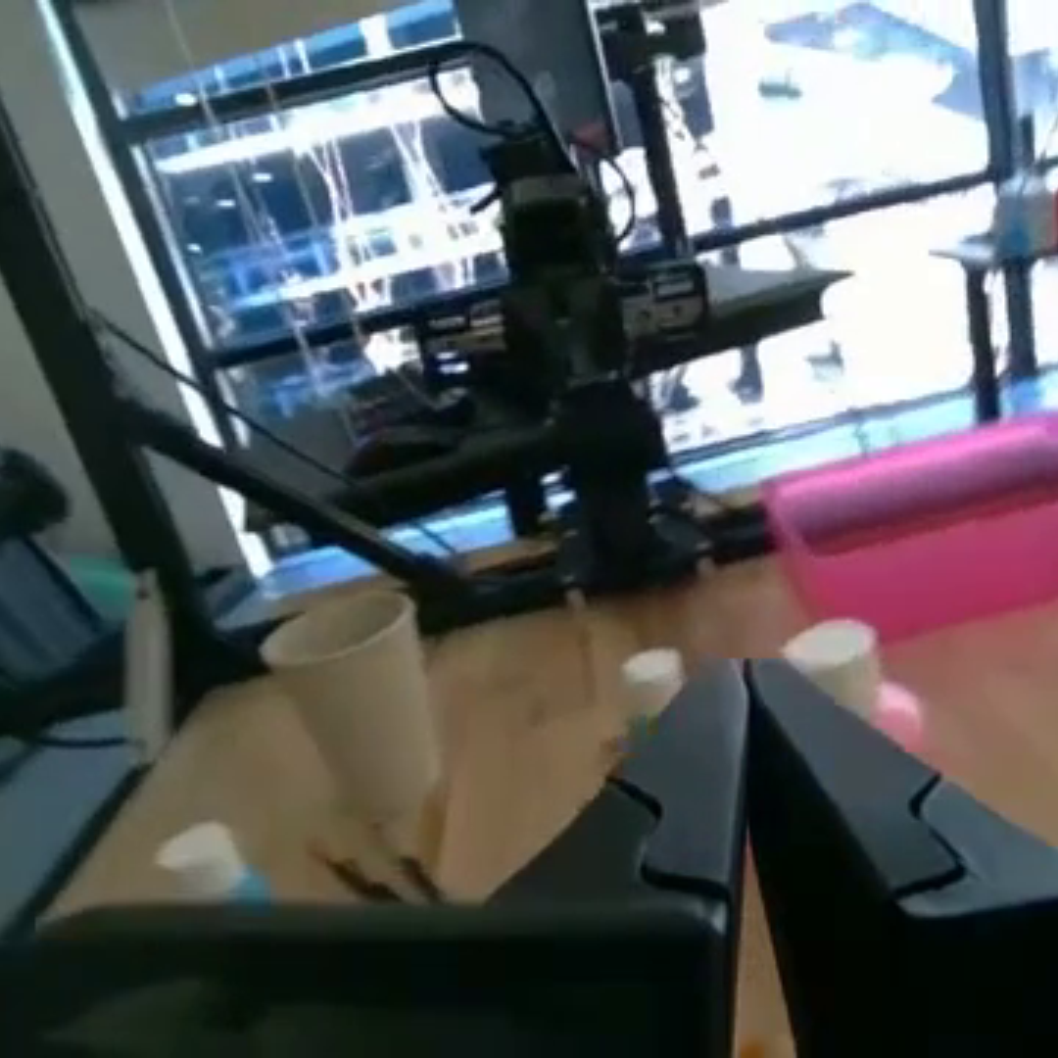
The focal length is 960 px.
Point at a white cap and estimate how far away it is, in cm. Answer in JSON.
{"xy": [198, 853], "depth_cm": 36.6}
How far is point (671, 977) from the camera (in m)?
0.036
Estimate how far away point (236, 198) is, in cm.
333.5
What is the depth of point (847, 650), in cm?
28.4
